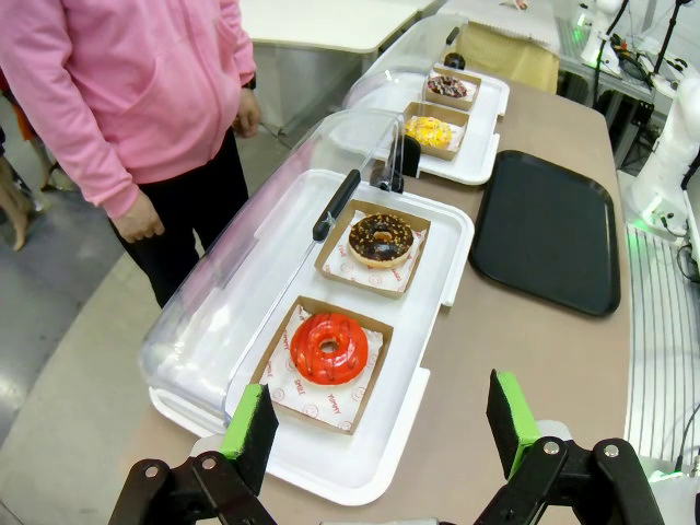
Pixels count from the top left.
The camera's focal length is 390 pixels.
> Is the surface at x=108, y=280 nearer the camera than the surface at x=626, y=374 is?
No
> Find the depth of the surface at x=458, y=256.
55.8 cm
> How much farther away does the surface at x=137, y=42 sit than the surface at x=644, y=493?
37.8 cm
